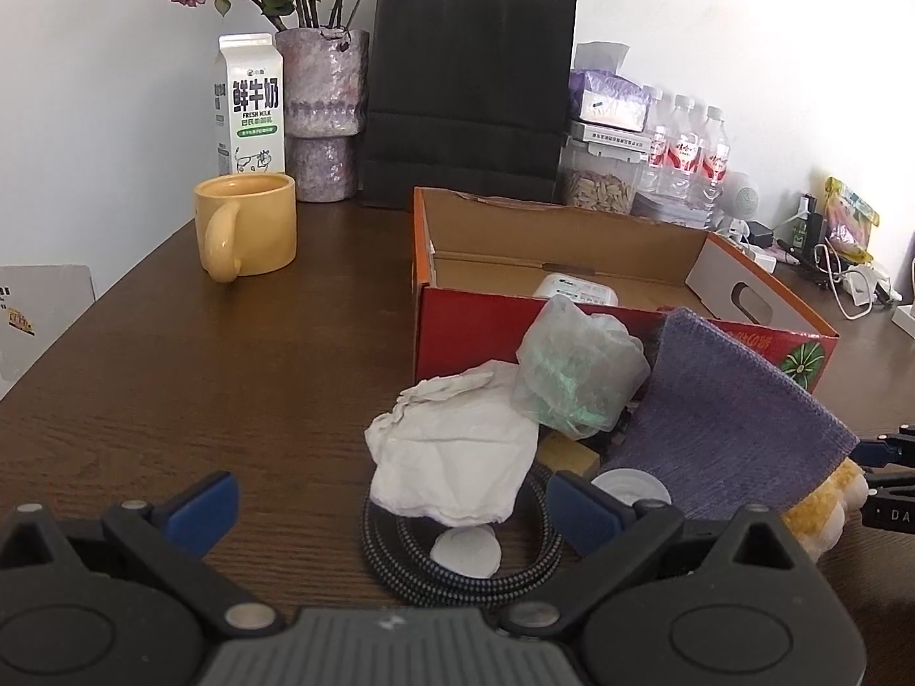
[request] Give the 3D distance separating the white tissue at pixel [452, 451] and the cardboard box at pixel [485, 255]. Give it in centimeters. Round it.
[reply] The distance from the white tissue at pixel [452, 451] to the cardboard box at pixel [485, 255] is 30 cm.
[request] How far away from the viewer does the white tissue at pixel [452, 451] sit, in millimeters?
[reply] The white tissue at pixel [452, 451] appears at a camera distance of 209 mm.
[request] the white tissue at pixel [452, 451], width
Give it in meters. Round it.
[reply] In reality, the white tissue at pixel [452, 451] is 0.08 m wide.
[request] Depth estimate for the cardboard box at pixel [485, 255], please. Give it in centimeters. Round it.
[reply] In this image, the depth of the cardboard box at pixel [485, 255] is roughly 47 cm.
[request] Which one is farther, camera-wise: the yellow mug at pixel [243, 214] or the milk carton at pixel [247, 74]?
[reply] Ranking the yellow mug at pixel [243, 214] and the milk carton at pixel [247, 74] by depth, the farther comes out as the milk carton.
